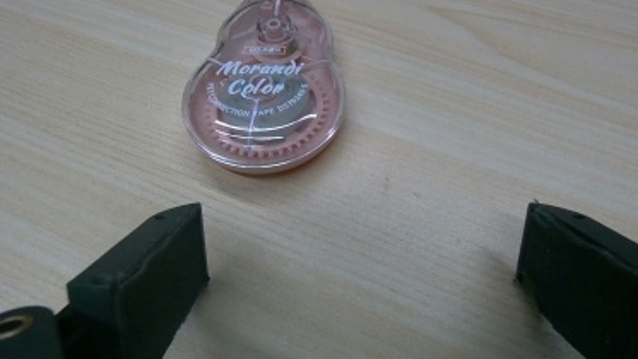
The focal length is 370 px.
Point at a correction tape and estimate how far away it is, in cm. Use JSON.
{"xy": [265, 93], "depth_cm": 11.2}
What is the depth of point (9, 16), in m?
0.155
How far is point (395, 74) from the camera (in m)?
0.138
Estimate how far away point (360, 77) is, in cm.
13.8
